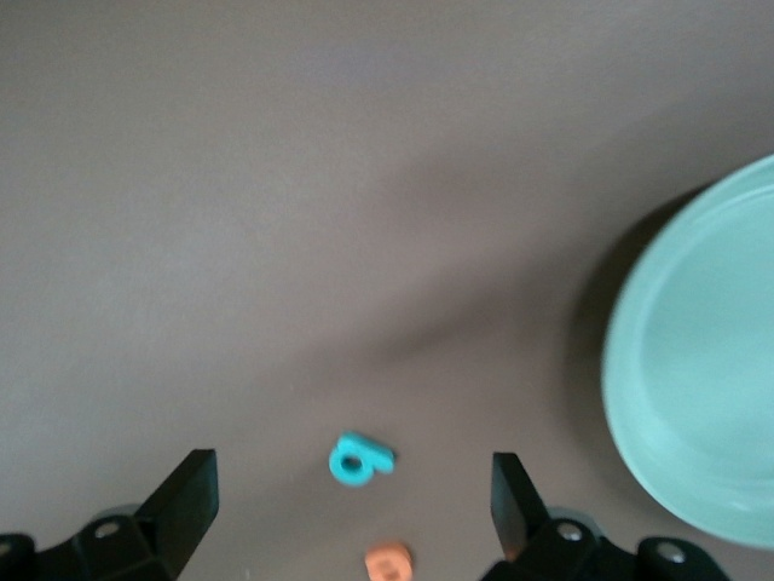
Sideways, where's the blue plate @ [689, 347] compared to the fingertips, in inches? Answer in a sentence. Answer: The left/right gap between the gripper fingers and the blue plate @ [689, 347] measures 6.4 in right.
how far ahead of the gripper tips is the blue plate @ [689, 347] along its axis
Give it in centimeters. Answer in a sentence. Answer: Looking down the gripper's axis, the fingertips are behind the blue plate @ [689, 347] by 7.2 cm.
